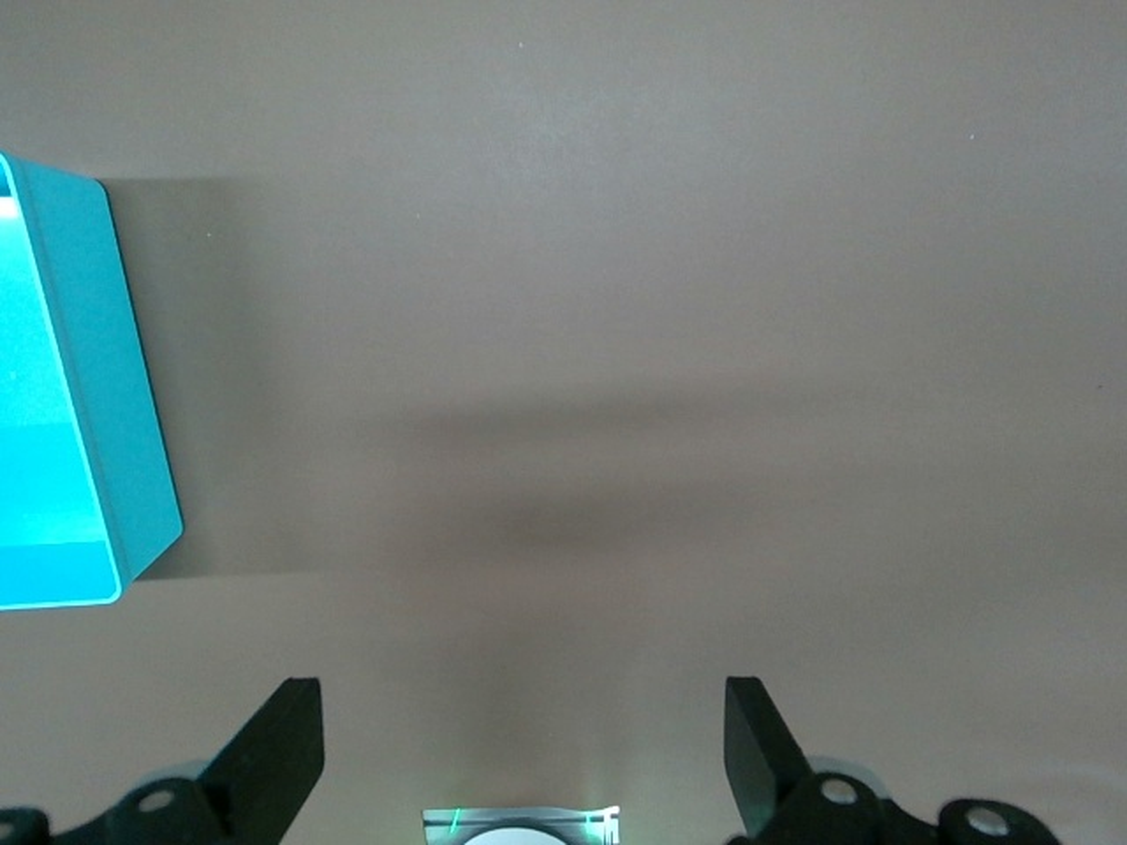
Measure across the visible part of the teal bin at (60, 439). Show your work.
Physical span: about 31.8 cm
Opposite edges: (91, 180), (91, 602)
Apparent span = 602 - 180 = 422 px
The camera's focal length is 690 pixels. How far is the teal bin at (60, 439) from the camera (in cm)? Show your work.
Distance = focal length * physical span / apparent span = 690 * 31.8 / 422 = 52.0 cm
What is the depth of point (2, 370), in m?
0.558
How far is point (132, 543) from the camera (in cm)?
52.2
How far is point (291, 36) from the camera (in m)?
0.494
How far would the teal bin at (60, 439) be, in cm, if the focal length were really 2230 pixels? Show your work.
Distance = focal length * physical span / apparent span = 2230 * 31.8 / 422 = 168.0 cm
